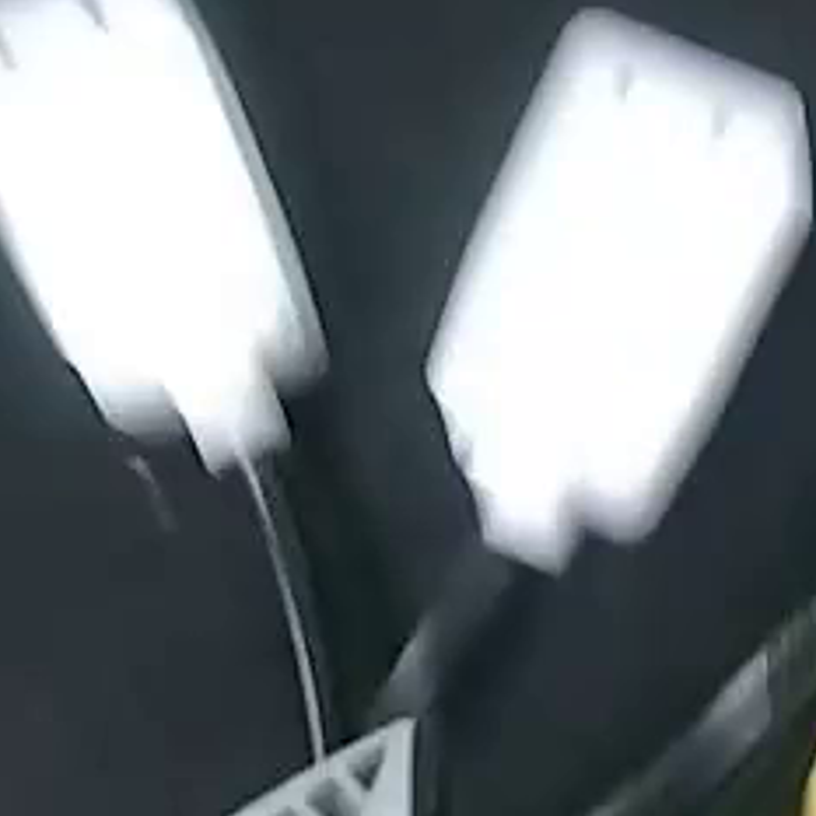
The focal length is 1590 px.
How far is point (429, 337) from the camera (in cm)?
20.8
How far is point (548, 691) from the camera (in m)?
0.206
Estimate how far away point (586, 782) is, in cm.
20.6
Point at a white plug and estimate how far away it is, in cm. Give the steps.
Position in the image: (78, 71)
Endpoints: (12, 261), (258, 151)
Size in pixels = √((258 − 12)² + (261 − 151)²) = 269 px
True size ≈ 3.6 cm
Depth = focal length × true size / size in pixels = 1590 × 3.6 / 269 = 21.3 cm
